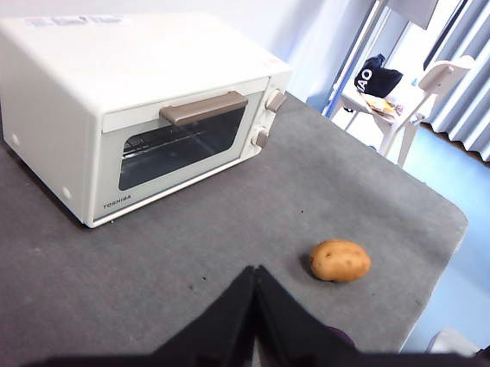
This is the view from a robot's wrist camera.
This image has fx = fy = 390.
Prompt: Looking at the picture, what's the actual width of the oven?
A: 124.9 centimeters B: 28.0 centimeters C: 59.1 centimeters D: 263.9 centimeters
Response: B

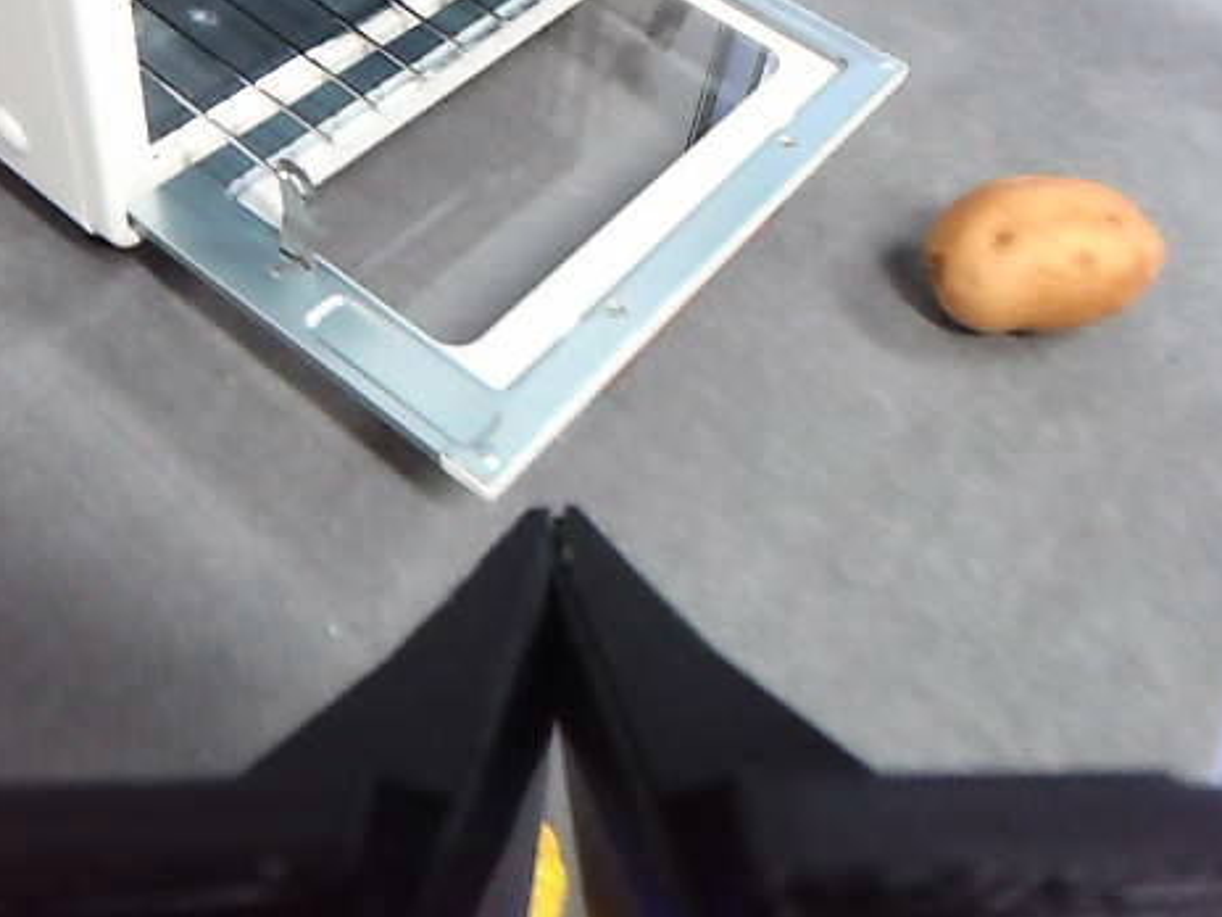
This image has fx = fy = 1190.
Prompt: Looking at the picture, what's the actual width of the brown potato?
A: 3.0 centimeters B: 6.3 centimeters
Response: B

